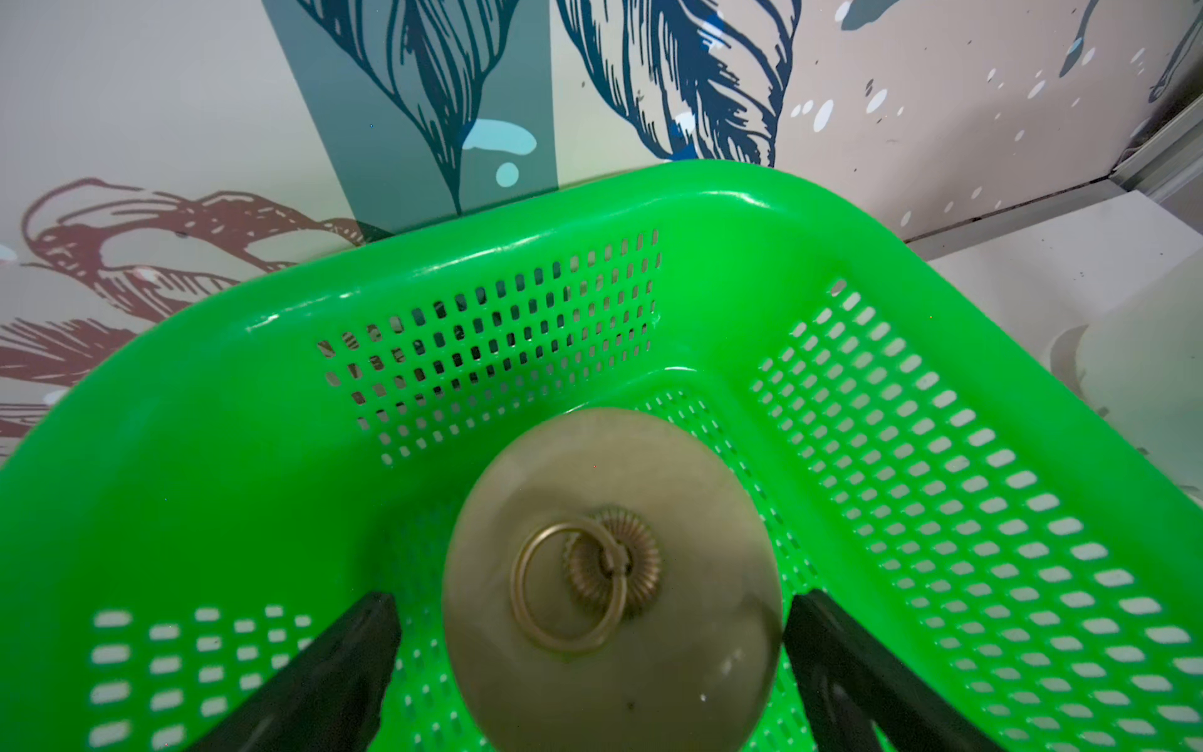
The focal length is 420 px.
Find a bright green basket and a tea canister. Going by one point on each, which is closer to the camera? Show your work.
Bright green basket: pixel (716, 188), depth ≈ 16.5 cm
Tea canister: pixel (683, 496), depth ≈ 10.4 cm
Compare the depths: 10.4 < 16.5
Answer: tea canister
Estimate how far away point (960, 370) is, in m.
0.14
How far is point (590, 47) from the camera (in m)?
0.16
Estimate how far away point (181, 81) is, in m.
0.12
